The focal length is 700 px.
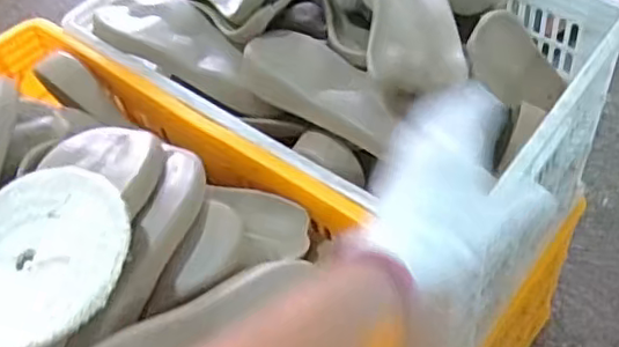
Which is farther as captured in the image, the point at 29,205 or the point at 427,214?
the point at 29,205

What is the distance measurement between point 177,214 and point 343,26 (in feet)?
1.364

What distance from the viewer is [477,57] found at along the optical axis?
88.9 cm

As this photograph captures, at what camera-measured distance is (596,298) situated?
154.9 centimetres

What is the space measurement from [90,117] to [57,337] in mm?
493

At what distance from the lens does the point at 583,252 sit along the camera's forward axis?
1.632 metres

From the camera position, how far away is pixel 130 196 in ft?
2.199

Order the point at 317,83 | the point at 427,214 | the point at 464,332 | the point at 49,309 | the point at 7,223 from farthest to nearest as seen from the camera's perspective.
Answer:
the point at 464,332 > the point at 317,83 > the point at 7,223 > the point at 49,309 > the point at 427,214

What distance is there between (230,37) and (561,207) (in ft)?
1.905

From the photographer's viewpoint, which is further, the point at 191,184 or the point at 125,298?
the point at 191,184

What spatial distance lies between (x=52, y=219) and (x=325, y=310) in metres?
0.361

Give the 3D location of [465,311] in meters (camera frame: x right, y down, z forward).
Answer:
(0.208, 0.184, 0.916)

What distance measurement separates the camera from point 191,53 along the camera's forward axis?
0.983 meters

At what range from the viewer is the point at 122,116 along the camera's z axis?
1.024 metres

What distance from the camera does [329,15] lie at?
971 mm

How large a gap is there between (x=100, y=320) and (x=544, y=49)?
0.778 metres

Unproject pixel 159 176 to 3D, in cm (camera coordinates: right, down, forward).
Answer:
(-14.6, 0.3, 71.8)

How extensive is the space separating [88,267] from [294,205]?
26.7 centimetres

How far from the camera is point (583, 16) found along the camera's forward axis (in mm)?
987

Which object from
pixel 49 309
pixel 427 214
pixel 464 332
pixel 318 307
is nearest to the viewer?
pixel 318 307

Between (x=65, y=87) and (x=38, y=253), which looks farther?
(x=65, y=87)

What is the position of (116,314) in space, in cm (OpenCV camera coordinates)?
(-16.8, 12.4, 64.6)

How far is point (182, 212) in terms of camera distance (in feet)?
2.306
